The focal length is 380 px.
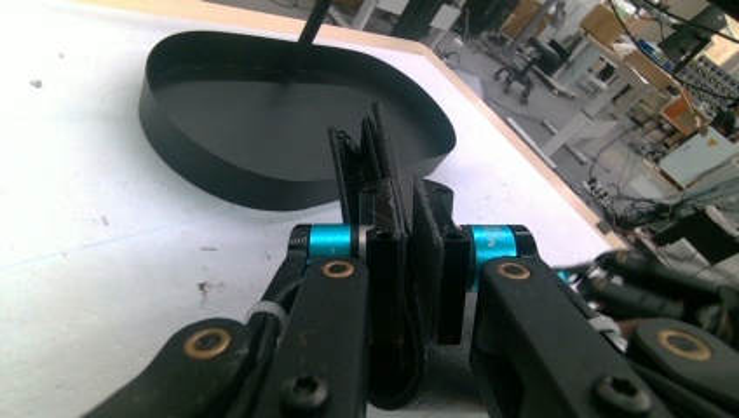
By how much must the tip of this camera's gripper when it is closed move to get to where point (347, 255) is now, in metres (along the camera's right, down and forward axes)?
(-0.015, 0.003, -0.026)

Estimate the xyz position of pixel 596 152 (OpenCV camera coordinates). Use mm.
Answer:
(1921, -481, 3180)

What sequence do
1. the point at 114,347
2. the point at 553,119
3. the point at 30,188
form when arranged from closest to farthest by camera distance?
the point at 114,347, the point at 30,188, the point at 553,119

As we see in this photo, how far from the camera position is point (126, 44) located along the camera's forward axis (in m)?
0.274

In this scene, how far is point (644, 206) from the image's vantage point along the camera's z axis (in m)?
2.669

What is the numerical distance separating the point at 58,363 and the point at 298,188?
0.138m

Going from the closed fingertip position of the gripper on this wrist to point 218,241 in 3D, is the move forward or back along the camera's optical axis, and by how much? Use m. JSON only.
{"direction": "forward", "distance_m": 0.096}

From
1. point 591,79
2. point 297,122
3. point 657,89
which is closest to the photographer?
point 297,122

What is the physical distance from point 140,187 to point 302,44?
0.194 metres

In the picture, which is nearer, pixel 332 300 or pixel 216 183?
pixel 332 300

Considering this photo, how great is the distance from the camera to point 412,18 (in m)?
1.335

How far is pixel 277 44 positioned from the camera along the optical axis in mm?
327

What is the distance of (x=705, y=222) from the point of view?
2037mm

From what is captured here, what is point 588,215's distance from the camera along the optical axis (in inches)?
22.17

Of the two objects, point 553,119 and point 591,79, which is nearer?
point 553,119

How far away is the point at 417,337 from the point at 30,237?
177mm

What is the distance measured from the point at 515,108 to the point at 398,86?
283.6 centimetres

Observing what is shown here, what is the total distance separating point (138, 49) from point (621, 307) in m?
0.368

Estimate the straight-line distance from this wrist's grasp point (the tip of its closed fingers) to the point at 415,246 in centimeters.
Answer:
1.9

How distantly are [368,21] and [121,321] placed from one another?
248.5cm

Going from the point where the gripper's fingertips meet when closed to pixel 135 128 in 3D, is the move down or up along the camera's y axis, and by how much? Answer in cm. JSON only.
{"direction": "up", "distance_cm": 5.7}

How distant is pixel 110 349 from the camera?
0.153m

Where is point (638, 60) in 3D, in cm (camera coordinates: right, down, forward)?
(148.8, -82.6, 207.4)

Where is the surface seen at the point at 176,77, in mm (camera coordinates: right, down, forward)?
(-141, -96, 275)

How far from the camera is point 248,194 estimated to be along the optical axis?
0.226 m

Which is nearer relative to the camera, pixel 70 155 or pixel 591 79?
pixel 70 155

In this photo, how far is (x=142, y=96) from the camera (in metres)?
0.228
